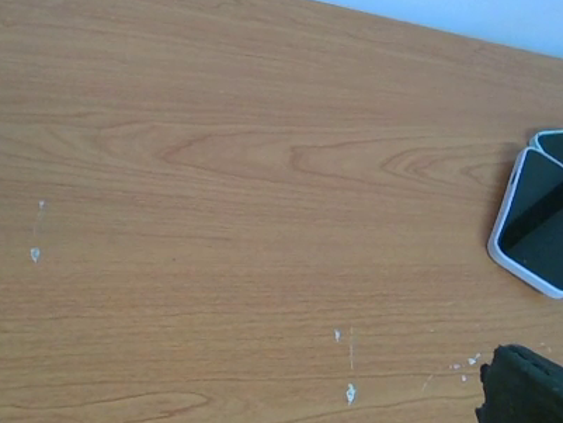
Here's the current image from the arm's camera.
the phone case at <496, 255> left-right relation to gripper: right
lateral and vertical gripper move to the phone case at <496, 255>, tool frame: 23 centimetres right, then 18 centimetres down
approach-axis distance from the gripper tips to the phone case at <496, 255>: 32 centimetres
